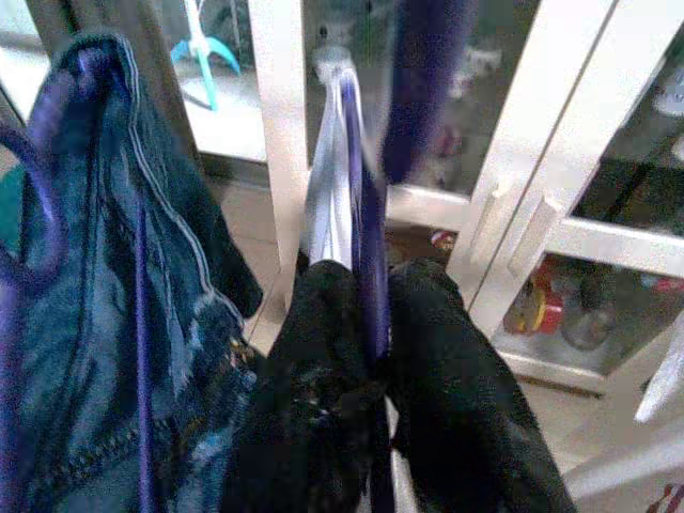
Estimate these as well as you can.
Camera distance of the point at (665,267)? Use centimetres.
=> 61 centimetres
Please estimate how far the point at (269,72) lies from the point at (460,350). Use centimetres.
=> 55 centimetres
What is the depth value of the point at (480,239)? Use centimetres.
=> 60 centimetres
